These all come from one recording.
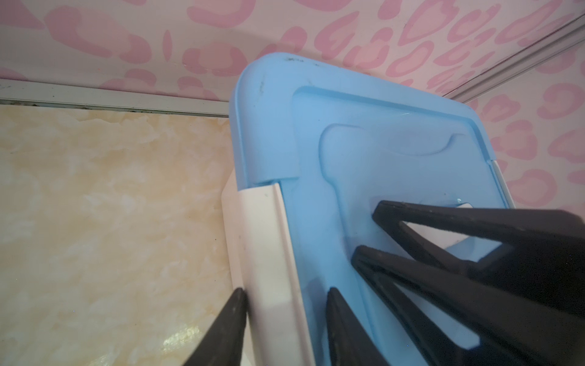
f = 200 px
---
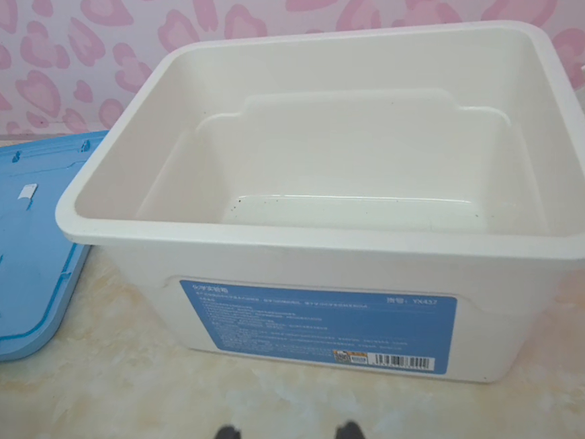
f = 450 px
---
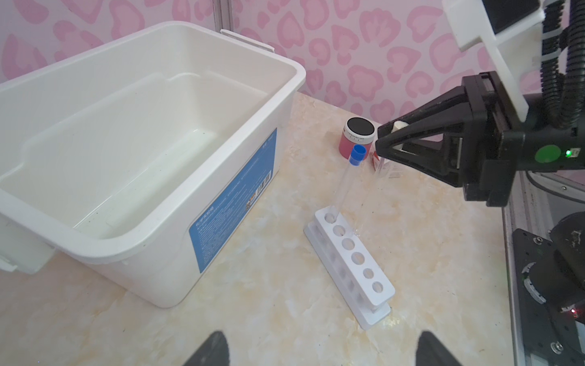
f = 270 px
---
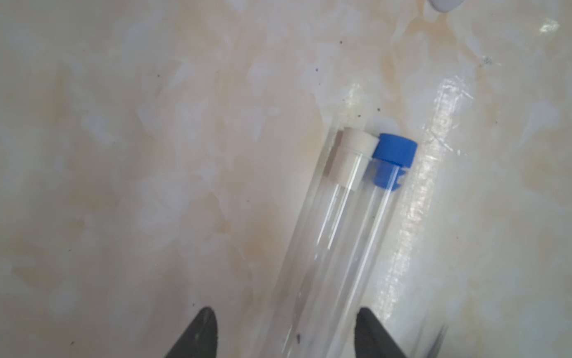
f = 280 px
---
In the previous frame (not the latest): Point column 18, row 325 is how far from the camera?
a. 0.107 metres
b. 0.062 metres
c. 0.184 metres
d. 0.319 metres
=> d
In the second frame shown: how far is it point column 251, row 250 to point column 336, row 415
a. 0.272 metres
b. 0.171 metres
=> b
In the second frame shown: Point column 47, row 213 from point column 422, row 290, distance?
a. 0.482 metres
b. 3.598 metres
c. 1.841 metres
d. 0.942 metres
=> a
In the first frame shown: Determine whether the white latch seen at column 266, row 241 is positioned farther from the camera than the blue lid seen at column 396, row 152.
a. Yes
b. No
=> b
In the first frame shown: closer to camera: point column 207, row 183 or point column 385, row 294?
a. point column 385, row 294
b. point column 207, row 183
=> a
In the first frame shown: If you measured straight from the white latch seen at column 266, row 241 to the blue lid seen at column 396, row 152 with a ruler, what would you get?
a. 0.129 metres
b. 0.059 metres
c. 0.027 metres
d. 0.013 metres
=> a
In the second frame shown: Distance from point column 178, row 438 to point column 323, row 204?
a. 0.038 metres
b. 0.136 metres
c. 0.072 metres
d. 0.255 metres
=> d
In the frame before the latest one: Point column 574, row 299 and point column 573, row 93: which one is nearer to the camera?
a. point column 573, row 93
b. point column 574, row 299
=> a
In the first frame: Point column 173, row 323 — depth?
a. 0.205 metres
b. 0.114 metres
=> a
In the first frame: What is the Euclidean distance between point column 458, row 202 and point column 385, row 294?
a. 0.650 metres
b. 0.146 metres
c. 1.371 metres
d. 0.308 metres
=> b
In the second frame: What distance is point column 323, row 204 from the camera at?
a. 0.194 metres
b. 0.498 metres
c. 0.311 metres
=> b
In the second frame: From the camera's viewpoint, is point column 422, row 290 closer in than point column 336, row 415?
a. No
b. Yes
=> b
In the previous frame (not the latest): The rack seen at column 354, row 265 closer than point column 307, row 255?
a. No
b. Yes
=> b
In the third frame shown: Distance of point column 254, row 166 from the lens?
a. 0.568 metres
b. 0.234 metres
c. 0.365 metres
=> c
